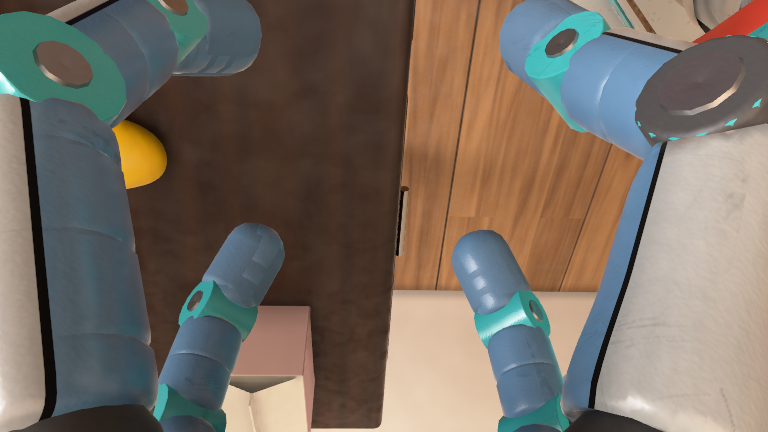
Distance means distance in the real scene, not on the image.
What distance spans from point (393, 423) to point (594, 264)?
0.772m

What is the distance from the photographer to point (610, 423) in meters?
0.047

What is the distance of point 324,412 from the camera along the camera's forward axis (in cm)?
79.3

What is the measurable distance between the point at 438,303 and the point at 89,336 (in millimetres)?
1665

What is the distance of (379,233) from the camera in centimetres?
57.7

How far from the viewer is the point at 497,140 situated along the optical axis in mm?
1378

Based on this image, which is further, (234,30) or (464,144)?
(464,144)

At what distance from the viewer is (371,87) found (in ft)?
1.545

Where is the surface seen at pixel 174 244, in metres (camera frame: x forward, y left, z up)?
(0.580, 0.219, -0.030)

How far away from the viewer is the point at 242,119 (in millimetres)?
487

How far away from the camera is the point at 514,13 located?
0.329 feet

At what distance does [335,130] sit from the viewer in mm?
497

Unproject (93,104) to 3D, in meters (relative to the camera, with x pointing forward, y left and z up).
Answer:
(0.061, 0.032, 0.012)

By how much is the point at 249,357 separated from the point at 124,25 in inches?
21.76

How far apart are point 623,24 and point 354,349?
79.7 cm

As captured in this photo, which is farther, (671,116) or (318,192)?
(318,192)

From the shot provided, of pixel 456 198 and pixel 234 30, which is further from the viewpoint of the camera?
pixel 456 198

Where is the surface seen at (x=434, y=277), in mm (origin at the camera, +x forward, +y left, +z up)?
(1685, -154, -187)

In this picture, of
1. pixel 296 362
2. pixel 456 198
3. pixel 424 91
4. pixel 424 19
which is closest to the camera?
pixel 296 362

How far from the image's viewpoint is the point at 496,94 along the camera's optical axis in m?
1.297

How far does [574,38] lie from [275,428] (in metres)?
0.607

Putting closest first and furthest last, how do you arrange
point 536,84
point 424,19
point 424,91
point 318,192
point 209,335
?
point 536,84 → point 209,335 → point 318,192 → point 424,19 → point 424,91

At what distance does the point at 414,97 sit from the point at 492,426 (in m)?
0.830
